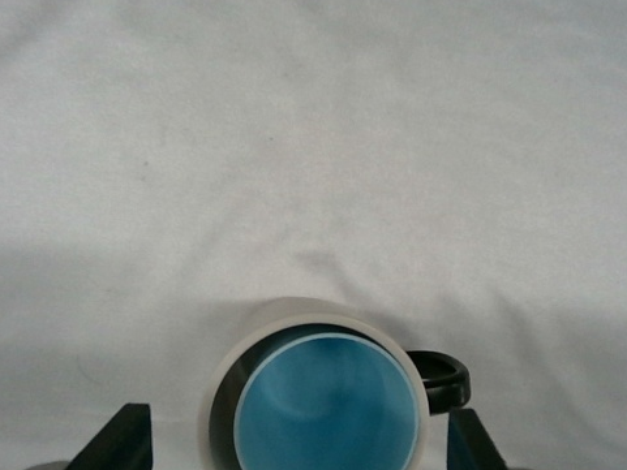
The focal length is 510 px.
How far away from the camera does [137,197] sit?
27.7 cm

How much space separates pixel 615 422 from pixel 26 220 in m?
0.362

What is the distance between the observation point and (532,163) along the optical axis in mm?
299

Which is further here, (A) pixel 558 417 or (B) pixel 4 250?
(A) pixel 558 417

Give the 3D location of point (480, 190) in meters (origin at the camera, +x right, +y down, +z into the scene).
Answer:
(0.099, -0.026, 0.296)

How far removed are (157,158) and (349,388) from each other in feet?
0.532

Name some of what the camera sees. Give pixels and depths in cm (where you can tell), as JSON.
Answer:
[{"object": "white mug", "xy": [224, 442]}, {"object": "blue cup", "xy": [326, 426], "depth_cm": 26.1}]

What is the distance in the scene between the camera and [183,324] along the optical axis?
0.279 meters

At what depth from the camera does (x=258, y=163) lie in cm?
28.4

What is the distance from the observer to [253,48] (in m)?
0.284

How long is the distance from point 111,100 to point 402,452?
0.230 metres

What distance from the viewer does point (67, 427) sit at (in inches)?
10.76

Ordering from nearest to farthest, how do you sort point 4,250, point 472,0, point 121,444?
point 121,444 < point 4,250 < point 472,0

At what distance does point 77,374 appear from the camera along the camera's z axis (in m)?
0.274

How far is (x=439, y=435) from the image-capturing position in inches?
11.64

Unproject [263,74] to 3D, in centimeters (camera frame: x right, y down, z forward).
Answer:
(-2.7, -9.0, 28.4)

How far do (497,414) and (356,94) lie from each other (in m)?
0.207

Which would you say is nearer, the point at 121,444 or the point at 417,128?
the point at 121,444
